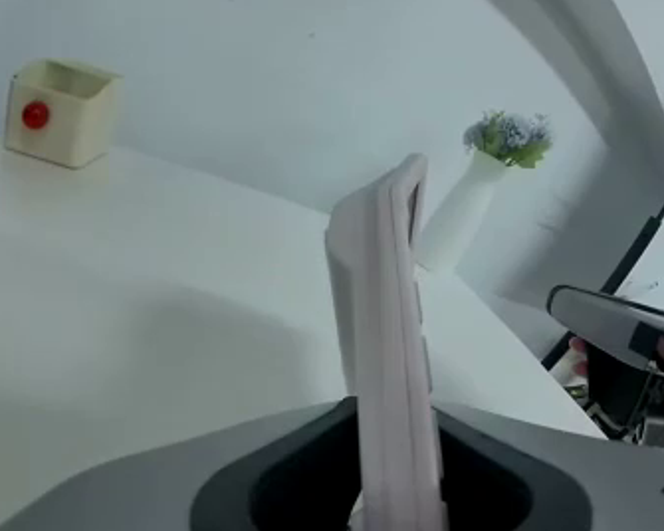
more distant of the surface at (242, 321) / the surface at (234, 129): surface at (234, 129)
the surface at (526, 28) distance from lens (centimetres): 48.3
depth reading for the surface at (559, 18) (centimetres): 46.7
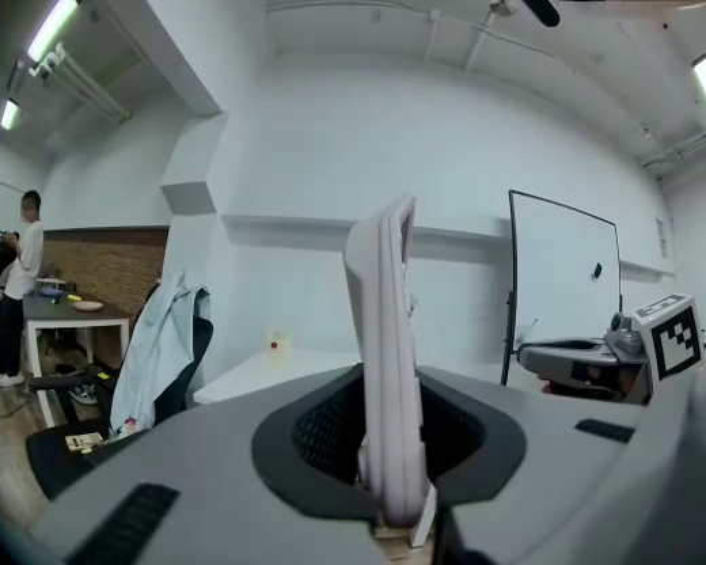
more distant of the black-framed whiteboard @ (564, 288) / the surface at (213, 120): surface at (213, 120)
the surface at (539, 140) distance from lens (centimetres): 101.1
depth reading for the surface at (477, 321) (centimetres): 115.4
